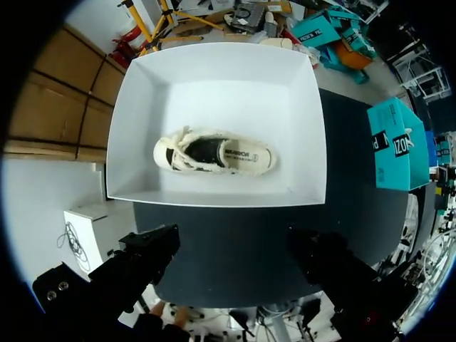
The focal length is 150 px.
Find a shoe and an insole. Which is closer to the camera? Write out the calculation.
Shoe: pixel (206, 149), depth ≈ 26.6 cm
Insole: pixel (244, 156), depth ≈ 31.4 cm
Depths: 26.6 < 31.4
Closer: shoe
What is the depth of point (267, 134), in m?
0.343
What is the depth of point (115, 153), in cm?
21.5
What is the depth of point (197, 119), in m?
0.338
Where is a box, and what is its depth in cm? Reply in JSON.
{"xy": [255, 97], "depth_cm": 34.1}
